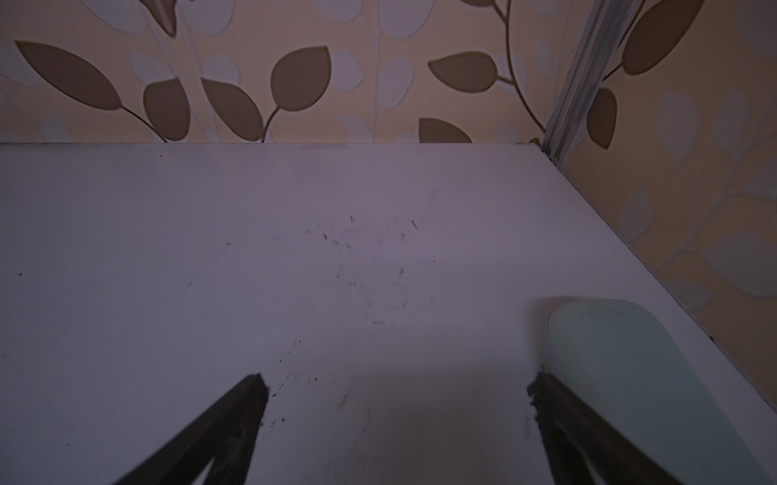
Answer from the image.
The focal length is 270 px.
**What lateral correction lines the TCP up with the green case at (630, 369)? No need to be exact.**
13cm to the right.

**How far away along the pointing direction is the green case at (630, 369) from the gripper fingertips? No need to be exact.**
4cm.

